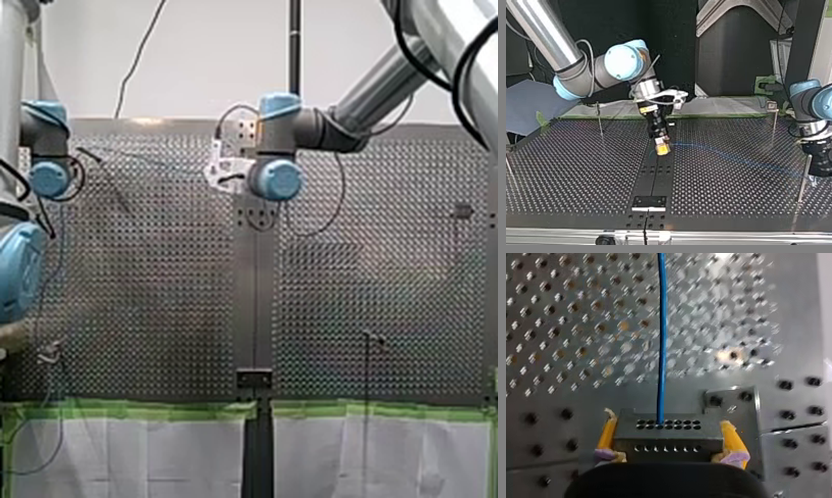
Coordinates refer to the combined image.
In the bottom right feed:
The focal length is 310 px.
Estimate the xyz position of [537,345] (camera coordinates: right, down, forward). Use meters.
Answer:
(-0.116, -0.026, 0.269)

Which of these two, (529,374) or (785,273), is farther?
(785,273)

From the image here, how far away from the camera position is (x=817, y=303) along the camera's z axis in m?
0.30

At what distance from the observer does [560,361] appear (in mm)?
273

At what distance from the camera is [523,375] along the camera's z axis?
27.0cm

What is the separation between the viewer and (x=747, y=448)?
29.9 cm

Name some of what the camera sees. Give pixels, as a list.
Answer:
- dark connector [667, 440]
- blue cable [661, 330]

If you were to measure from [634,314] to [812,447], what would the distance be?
0.22 m

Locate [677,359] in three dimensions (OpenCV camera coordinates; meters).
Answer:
(0.008, -0.015, 0.286)

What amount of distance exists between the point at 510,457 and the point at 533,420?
0.129 ft

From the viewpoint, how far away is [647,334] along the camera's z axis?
0.920 feet

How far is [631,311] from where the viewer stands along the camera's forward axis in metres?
0.28

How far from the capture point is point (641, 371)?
283 millimetres

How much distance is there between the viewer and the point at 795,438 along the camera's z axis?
308 millimetres

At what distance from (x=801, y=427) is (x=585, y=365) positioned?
22.0 centimetres

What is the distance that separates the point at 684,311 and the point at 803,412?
0.508ft
